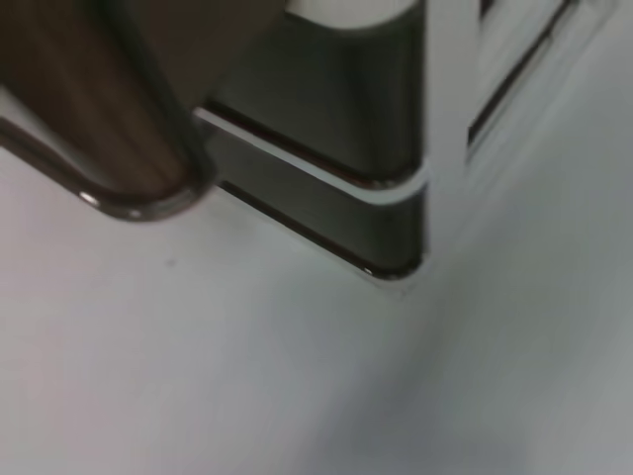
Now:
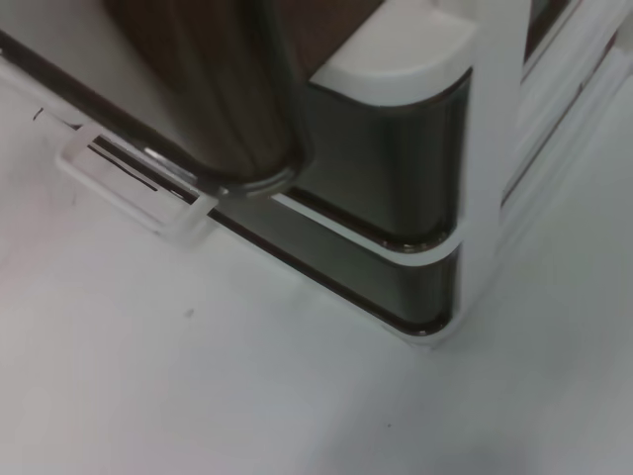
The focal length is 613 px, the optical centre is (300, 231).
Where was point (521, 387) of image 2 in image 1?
[487, 328]
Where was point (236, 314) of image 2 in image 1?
[213, 261]
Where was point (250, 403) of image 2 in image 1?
[226, 346]
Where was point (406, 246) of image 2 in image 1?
[372, 184]
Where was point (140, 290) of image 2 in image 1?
[118, 238]
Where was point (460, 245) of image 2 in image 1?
[426, 184]
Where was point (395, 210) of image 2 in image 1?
[359, 144]
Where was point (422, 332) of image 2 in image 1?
[393, 276]
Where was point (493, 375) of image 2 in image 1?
[460, 317]
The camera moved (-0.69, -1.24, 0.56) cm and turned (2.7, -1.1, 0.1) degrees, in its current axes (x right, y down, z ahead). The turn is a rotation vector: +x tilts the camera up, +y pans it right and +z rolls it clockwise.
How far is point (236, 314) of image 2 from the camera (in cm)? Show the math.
Match in image 1: (213, 261)
Lens distortion: small
Corrected for the turn = (213, 261) rotated by (-2.7, 1.1, -0.1) degrees = (225, 290)
Parallax in y = 290 − 314 = -24 px
Pixels from centre = 290 − 231 = 59 px
Depth = (focal length × move down − pixels from centre × move ahead) ÷ parallax = (613 × (-1.24) − 59 × 0.56) ÷ (-24) = (-760.12 − 33.04) ÷ (-24) = -793.16 ÷ (-24) = 33.0 cm
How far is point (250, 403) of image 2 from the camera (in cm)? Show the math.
Match in image 1: (226, 346)
Lens distortion: small
Corrected for the turn = (226, 346) rotated by (-2.7, 1.1, -0.1) degrees = (237, 376)
Parallax in y = 376 − 403 = -27 px
Pixels from centre = 376 − 231 = 145 px
Depth = (focal length × move down − pixels from centre × move ahead) ÷ parallax = (613 × (-1.24) − 145 × 0.56) ÷ (-27) = (-760.12 − 81.2) ÷ (-27) = -841.32 ÷ (-27) = 31.2 cm
